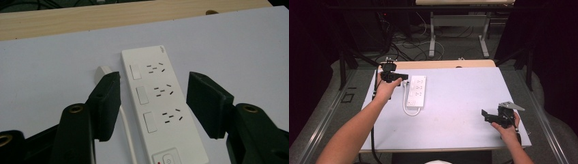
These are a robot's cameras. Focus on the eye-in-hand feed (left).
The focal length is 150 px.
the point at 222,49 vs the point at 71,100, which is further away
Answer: the point at 222,49
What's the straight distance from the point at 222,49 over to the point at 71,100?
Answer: 33.0 centimetres
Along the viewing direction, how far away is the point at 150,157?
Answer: 20.2 centimetres
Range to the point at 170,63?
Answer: 27.1 centimetres
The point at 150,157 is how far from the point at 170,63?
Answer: 15.8 centimetres
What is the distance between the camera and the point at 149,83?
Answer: 24.8 centimetres
